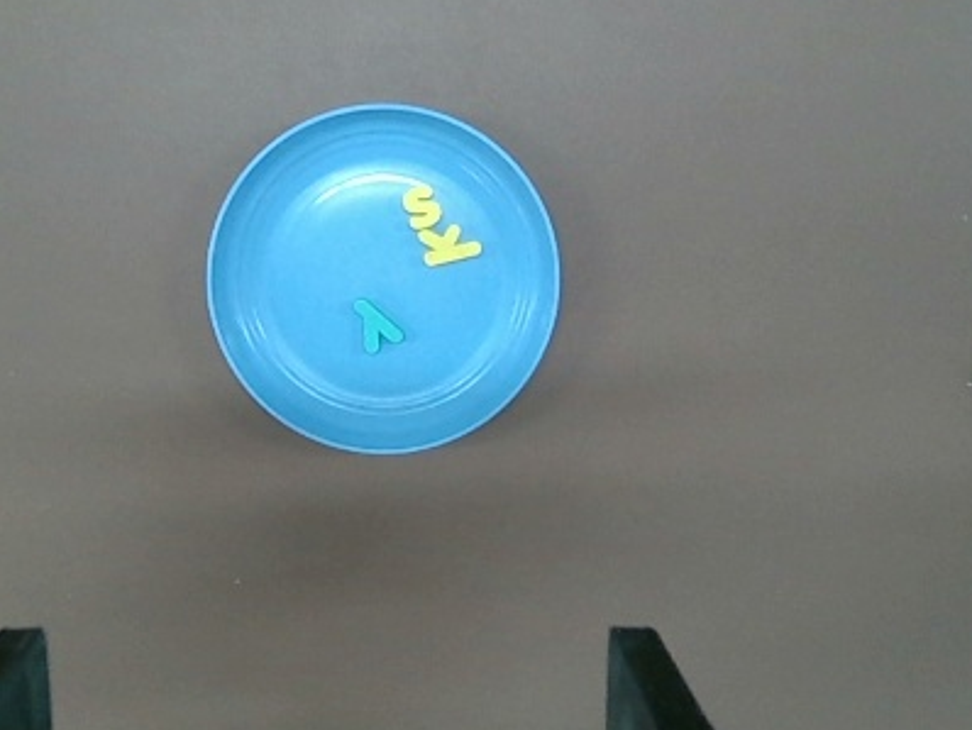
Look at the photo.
The z-distance from the camera to the blue plate at pixel x=387, y=269 is 54 cm.
To center the blue plate at pixel x=387, y=269 on the tool axis, the gripper moves 1 cm to the right and 4 cm up.
